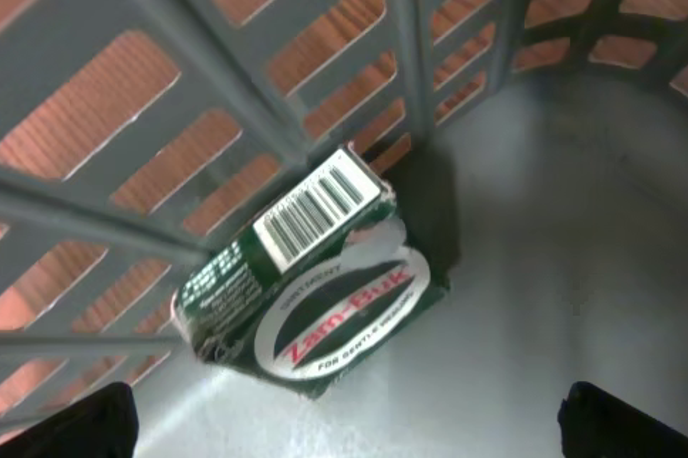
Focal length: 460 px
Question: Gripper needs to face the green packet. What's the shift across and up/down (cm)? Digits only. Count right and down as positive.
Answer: [-0.5, -1.4]

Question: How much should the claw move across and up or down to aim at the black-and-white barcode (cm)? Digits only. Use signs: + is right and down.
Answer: [-0.1, -3.6]

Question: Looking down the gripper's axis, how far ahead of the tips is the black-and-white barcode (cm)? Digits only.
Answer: 3.4

